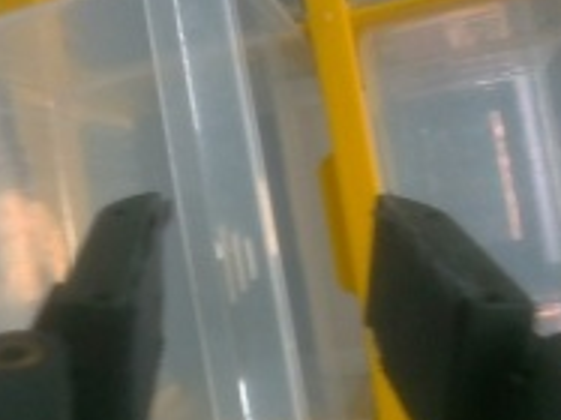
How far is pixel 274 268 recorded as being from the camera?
3.91 inches

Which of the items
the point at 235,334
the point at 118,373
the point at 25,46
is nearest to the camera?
the point at 118,373

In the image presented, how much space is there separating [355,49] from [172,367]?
0.129 m

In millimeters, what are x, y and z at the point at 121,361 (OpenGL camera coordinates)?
(-17, -16, -69)

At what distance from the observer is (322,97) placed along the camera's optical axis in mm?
195

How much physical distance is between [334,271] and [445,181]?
0.139ft

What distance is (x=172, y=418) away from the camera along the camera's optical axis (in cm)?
10.3

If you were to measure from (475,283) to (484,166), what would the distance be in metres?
0.131

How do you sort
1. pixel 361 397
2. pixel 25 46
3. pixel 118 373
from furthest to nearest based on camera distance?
pixel 361 397 → pixel 25 46 → pixel 118 373

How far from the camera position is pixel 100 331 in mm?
68

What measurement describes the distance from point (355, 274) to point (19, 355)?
13.9 centimetres

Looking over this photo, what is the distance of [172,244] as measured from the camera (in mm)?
96

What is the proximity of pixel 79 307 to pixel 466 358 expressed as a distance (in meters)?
0.042

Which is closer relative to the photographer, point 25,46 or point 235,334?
point 235,334

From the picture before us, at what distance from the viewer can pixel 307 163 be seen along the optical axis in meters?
0.197

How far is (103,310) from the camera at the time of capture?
68 mm

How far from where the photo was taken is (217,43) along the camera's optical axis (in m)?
0.110

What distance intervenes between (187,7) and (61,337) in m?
0.064

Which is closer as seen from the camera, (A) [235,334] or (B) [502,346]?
(B) [502,346]

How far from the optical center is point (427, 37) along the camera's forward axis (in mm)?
199

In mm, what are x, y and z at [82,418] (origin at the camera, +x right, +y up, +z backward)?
(-21, -22, -68)

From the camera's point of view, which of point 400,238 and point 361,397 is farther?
point 361,397

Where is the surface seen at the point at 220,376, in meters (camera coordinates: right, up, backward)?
(-0.009, -0.024, -0.093)
